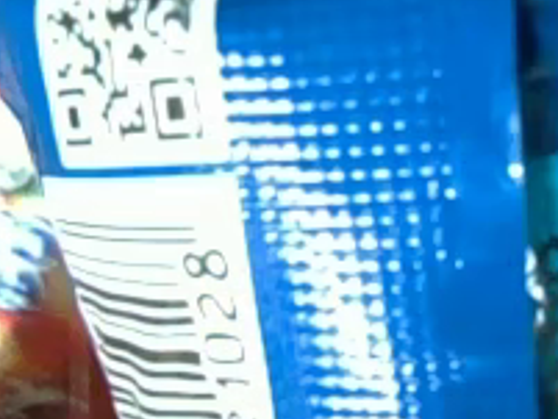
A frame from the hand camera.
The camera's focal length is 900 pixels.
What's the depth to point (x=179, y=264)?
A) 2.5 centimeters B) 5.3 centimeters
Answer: B
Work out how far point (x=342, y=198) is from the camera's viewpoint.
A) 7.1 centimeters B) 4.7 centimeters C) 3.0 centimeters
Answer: B
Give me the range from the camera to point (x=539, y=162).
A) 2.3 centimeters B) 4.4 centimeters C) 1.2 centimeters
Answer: B
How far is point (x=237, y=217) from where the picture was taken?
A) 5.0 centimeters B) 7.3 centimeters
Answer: A
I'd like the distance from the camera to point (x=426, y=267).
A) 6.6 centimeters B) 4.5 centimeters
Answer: B
